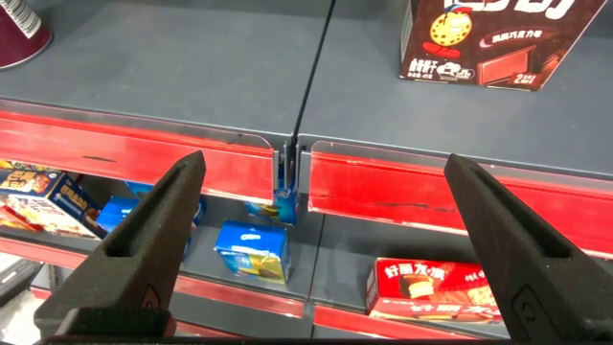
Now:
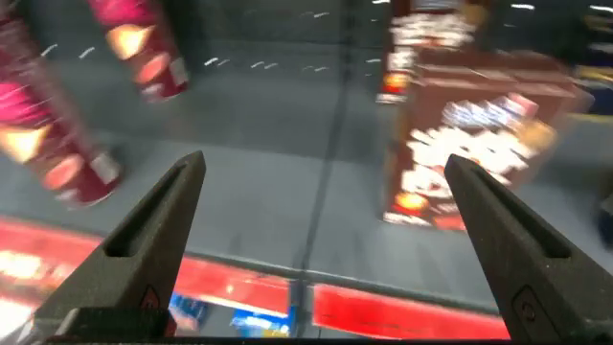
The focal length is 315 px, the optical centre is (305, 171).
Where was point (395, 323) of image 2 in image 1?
[418, 200]
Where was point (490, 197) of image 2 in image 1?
on the gripper
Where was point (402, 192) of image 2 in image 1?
[437, 15]
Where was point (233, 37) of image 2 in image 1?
out of view
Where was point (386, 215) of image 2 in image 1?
[410, 64]
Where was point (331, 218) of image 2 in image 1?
[333, 78]
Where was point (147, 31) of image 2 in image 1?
out of view
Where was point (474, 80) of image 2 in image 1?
out of view
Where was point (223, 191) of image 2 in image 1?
[189, 52]
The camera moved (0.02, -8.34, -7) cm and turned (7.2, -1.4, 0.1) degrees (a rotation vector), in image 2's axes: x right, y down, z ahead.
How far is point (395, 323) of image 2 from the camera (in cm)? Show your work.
In image 1: (418, 200)
Lens distortion: small
With the camera's turn undone = (418, 200) rotated by (-7.2, 1.4, -0.1) degrees = (429, 241)
Parallax in y = 241 − 323 = -82 px
Pixels from centre = 241 − 171 = 70 px
Depth = (focal length × move down − pixels from centre × move ahead) ÷ parallax = (315 × (-8.34) − 70 × (-7)) ÷ (-82) = (-2627.1 − (-490)) ÷ (-82) = -2137.1 ÷ (-82) = 26.1 cm
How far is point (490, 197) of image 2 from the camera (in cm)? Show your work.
In image 1: it moves with the camera, so can't triangulate
Depth by eye ≈ 9.7 cm
